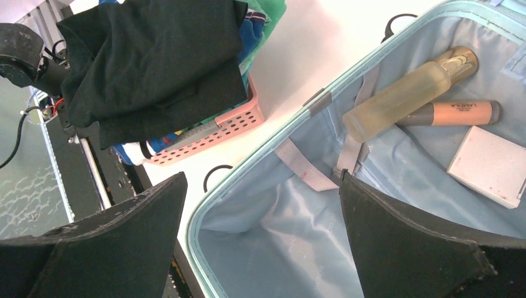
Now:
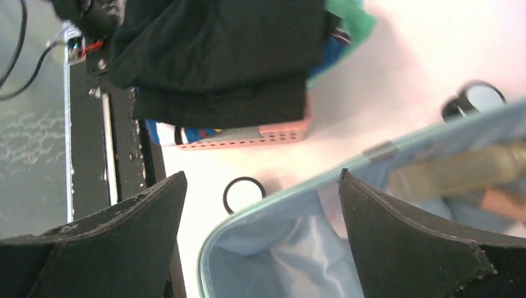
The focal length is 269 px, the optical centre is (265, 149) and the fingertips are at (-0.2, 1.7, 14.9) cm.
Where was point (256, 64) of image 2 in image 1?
[186, 64]
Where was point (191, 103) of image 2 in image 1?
[146, 117]
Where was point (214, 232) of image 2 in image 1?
[194, 214]
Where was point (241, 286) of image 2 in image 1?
[240, 261]
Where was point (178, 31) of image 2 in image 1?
[116, 61]
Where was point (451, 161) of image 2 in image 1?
[390, 89]
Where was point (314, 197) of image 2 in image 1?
[277, 159]
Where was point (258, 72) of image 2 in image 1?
[191, 71]
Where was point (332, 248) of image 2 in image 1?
[313, 203]
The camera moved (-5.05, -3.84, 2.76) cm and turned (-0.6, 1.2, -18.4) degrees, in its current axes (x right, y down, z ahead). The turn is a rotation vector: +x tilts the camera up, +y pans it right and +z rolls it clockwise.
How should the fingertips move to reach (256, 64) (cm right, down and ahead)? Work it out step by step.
Same point in image 1: (186, 64)
Lens distortion: small
Corrected for the turn = (186, 64) rotated by (0.6, -1.2, 18.4) degrees = (211, 39)
Disparity in x = 211 - 256 = -45 px
Pixels from centre = 211 - 265 = -54 px
Depth = (focal length * move right - pixels from centre * move ahead) / disparity = (269 * (-5.05) - (-54) * 2.76) / (-45) = (-1358.45 - (-149.04)) / (-45) = -1209.41 / (-45) = 26.9 cm
Right of the camera = (x - centre x) * depth / focal length = (256 - 265) * 26.9 / 269 = -0.9 cm
Down from the camera = (y - centre y) * depth / focal length = (64 - 149) * 26.9 / 269 = -8.5 cm
Offset = (right, down, depth) - fingertips = (-0.9, -8.5, 26.9) - (-0.2, 1.7, 14.9) = (-0.7, -10.2, 12.0) cm
Would closing now pinch that exact spot? no
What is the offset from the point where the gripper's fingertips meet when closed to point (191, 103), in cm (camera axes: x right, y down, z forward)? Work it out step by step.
Same point in image 1: (146, 117)
Lens distortion: small
Corrected for the turn = (146, 117) rotated by (0.6, -1.2, 18.4) degrees = (156, 77)
Disparity in x = 156 - 191 = -35 px
Pixels from centre = 156 - 265 = -109 px
Depth = (focal length * move right - pixels from centre * move ahead) / disparity = (269 * (-5.05) - (-109) * 2.76) / (-35) = (-1358.45 - (-300.84)) / (-35) = -1057.61 / (-35) = 30.2 cm
Right of the camera = (x - centre x) * depth / focal length = (191 - 265) * 30.2 / 269 = -8.3 cm
Down from the camera = (y - centre y) * depth / focal length = (103 - 149) * 30.2 / 269 = -5.2 cm
Offset = (right, down, depth) - fingertips = (-8.3, -5.2, 30.2) - (-0.2, 1.7, 14.9) = (-8.1, -6.9, 15.3) cm
Would closing now pinch that exact spot? no
